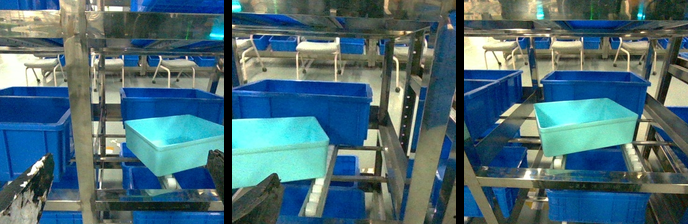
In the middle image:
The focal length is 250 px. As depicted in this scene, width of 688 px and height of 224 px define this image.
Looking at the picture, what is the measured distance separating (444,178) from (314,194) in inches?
11.59

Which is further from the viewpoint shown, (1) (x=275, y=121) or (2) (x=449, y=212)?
(1) (x=275, y=121)

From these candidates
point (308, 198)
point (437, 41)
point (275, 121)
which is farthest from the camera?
point (275, 121)

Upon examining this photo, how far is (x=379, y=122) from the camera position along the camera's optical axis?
3.568 feet

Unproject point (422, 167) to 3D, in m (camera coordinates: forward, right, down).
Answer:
(0.370, 0.118, 0.084)

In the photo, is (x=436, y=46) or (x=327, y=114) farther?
(x=327, y=114)

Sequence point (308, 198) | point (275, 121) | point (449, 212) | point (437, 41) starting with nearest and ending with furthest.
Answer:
point (437, 41), point (449, 212), point (308, 198), point (275, 121)

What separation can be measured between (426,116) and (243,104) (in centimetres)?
70.0

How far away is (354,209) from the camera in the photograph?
1033 mm

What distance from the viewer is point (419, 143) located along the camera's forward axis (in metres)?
0.354

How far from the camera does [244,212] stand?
0.246ft

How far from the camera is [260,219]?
82 mm

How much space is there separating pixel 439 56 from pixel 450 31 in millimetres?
30

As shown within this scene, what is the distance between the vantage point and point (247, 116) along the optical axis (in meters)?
0.886

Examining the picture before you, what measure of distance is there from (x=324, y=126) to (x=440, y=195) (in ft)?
1.615

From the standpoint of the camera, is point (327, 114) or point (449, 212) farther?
point (327, 114)

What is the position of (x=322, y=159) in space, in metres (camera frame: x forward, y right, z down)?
(0.629, -0.054, 0.119)

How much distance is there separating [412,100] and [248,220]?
3.477ft

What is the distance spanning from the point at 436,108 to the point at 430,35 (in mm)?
94

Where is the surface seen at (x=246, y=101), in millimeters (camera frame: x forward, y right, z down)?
(869, -325, -34)

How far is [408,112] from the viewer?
1.111m

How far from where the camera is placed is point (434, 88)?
318 mm

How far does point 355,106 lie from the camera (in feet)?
2.754
